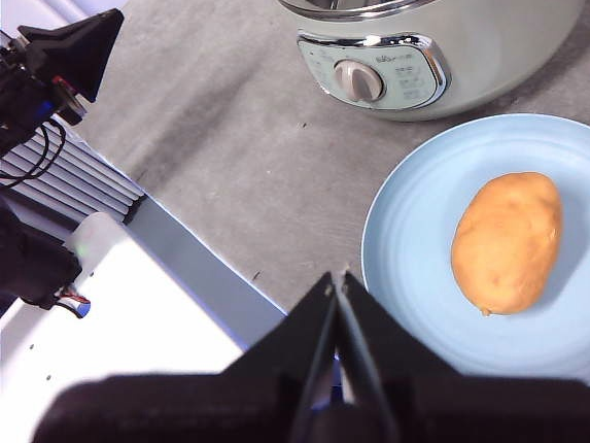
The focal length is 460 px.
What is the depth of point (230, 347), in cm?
39.1
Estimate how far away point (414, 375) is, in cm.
7.8
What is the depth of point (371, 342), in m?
0.090
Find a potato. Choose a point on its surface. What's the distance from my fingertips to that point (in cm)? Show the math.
Where the fingertips would meet: pixel (337, 284), depth ≈ 13.4 cm
Potato: pixel (505, 251), depth ≈ 27.4 cm
Forward = object depth − fingertip depth = 27.4 − 13.4 = 14.0 cm
Right of the fingertips ≈ 9.8 cm
Down from the fingertips ≈ 0.8 cm
Straight-line distance = √(forward² + right² + down²) = √(14.0² + 9.8² + 0.8²) = 17.1 cm
